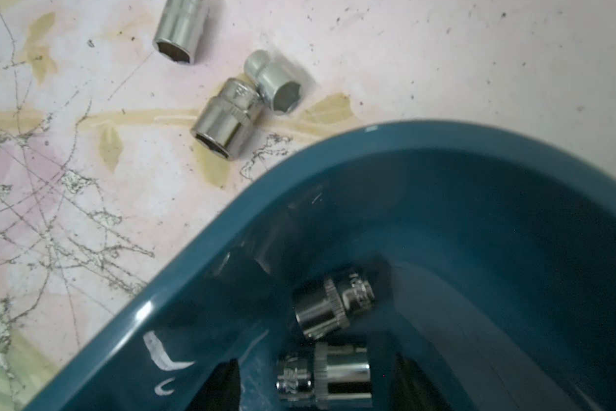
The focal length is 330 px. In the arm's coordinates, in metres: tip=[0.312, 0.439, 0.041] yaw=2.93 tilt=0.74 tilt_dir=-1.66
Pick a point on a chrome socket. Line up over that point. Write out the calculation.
Chrome socket: pixel (324, 376)
Where the gripper would land: (315, 374)
Offset right in the image ≈ 0.003 m
Offset up in the image ≈ 0.000 m
Image right, in the arm's axes = (cos(yaw), sin(yaw)) = (cos(2.93), sin(2.93)) = (-0.978, 0.210)
Image up, in the arm's axes = (-sin(yaw), cos(yaw)) = (-0.210, -0.978)
Move = offset right × image right + offset up × image up = 0.003 × (-0.978, 0.210) + 0.000 × (-0.210, -0.978) = (-0.003, 0.001) m
Target = tip + move = (0.312, 0.439) + (-0.003, 0.001) = (0.309, 0.440) m
Distance to move = √((-0.003)² + 0.001²) = 0.003 m
Lined up already (within 0.02 m)? 0.003 < 0.02, so yes
